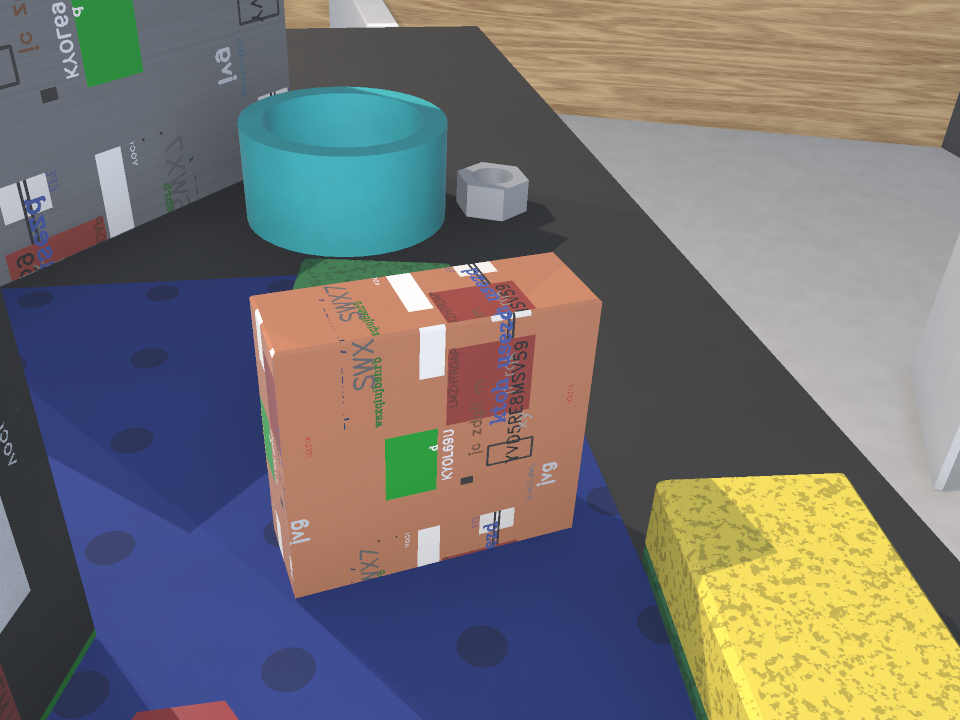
| depth of the spot at <518, 37> | 112.0 in |
| closest between the box at <422, 414> and the nut at <489, 195> | the box |
| lens-to-spot at <260, 425> distance | 12.3 in |
| farther from camera (the spot at <261, 389> vs the spot at <139, 165>) | the spot at <139, 165> |
